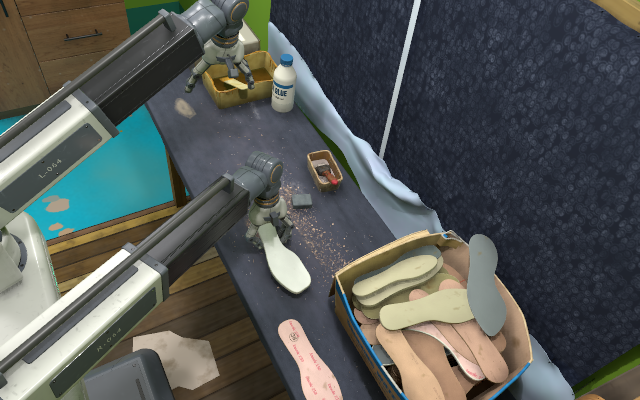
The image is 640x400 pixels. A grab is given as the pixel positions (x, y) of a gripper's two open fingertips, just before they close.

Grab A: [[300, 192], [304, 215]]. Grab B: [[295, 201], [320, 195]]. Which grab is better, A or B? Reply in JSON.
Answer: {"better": "A", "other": "finger_hits_object"}

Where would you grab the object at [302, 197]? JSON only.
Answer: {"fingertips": [[288, 206], [313, 199]]}

